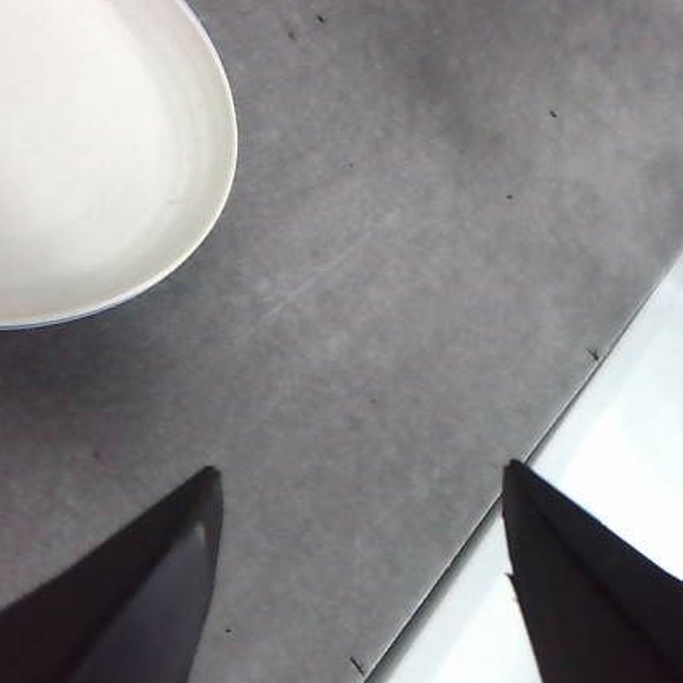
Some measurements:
> How far ahead of the fingertips is the white plate at [2, 116], measured along the gripper's pointing direction?
A. 119 centimetres B. 21 centimetres C. 37 centimetres D. 66 centimetres
B.
> wrist camera: gripper needs up or down to point at the white plate at [2, 116]?
A. down B. up
B.
> How far across, left or right, is the white plate at [2, 116] from the jaws?
A. 15 centimetres right B. 15 centimetres left
B.
